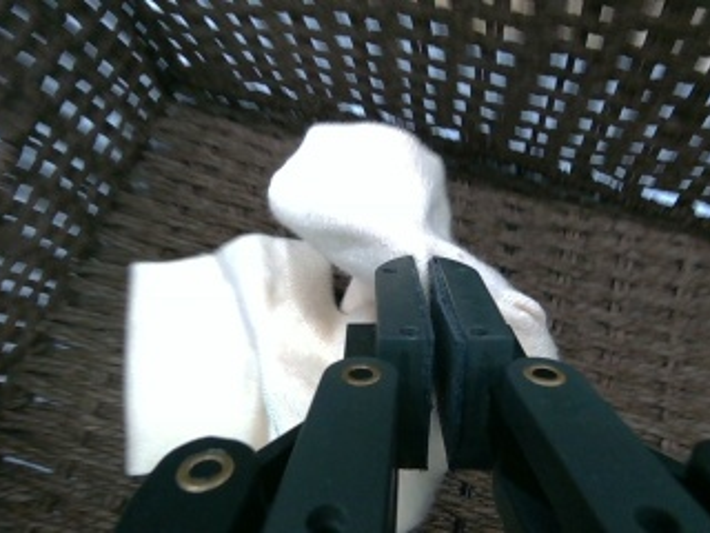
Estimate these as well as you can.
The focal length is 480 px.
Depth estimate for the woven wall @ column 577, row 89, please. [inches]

7.1

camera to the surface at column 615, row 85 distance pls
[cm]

17.2

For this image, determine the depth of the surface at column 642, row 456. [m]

0.052

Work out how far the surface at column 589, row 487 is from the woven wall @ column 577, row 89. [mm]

171

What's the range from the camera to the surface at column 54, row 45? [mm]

177

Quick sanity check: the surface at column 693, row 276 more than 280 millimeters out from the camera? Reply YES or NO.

NO

